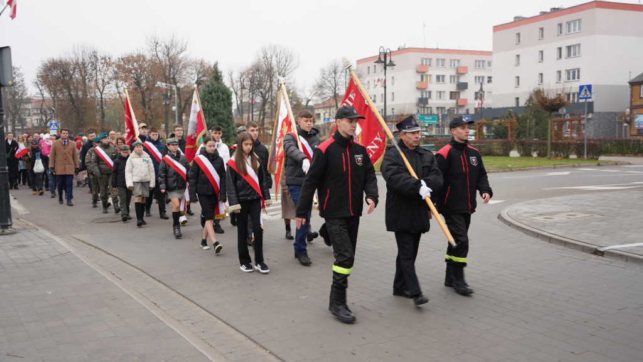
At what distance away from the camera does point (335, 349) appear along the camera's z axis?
4.51 metres

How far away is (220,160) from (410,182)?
4121 mm

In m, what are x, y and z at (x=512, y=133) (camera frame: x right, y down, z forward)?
(14.13, -3.50, 40.94)

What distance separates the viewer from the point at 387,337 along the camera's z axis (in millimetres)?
4766

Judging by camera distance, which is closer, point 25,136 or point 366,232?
point 366,232

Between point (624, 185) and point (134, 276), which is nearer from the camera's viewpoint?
point (134, 276)

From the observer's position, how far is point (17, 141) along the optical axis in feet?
67.3

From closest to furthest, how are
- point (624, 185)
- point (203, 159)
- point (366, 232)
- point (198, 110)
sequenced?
point (203, 159)
point (366, 232)
point (198, 110)
point (624, 185)

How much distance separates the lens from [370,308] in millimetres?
5586

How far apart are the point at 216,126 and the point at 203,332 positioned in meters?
5.82

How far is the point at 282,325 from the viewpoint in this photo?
5.10 meters

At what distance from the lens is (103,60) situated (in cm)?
6184

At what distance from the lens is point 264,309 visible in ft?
18.4

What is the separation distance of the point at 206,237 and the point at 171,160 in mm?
1980

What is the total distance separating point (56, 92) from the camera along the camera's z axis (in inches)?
2456

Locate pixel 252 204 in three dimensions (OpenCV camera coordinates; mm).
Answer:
(-909, 309, 7258)

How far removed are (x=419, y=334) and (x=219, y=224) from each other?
6527 mm

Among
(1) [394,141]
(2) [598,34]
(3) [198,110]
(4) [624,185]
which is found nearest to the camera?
(1) [394,141]

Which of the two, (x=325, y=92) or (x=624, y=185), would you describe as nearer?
(x=624, y=185)

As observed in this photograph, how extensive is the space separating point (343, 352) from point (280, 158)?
202 inches

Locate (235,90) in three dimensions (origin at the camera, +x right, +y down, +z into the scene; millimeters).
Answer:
(-11598, -12277, 74938)

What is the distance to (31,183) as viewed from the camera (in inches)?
766

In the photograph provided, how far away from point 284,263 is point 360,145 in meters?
2.66
